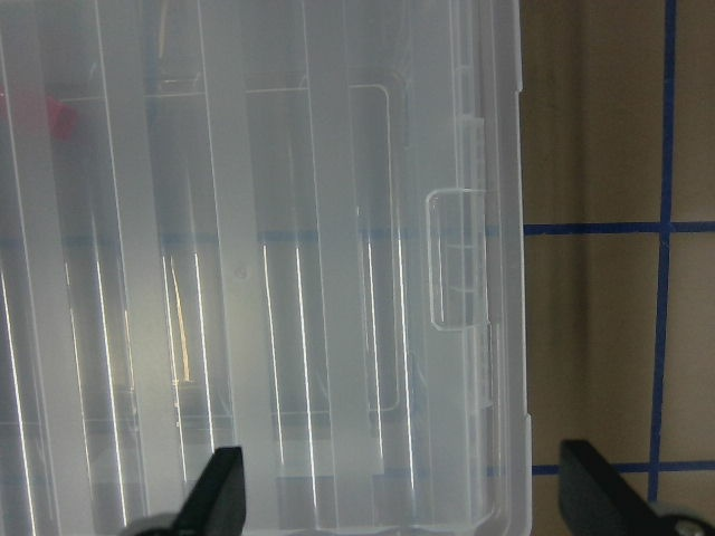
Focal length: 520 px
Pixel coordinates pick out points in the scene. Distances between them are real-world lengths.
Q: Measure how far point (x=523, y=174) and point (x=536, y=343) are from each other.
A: 16.0 centimeters
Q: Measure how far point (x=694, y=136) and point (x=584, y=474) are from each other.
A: 46.3 centimeters
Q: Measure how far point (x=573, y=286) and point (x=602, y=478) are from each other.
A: 39.7 centimeters
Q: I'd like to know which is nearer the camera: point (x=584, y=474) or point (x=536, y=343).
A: Point (x=584, y=474)
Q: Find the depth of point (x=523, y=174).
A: 47.9 centimeters
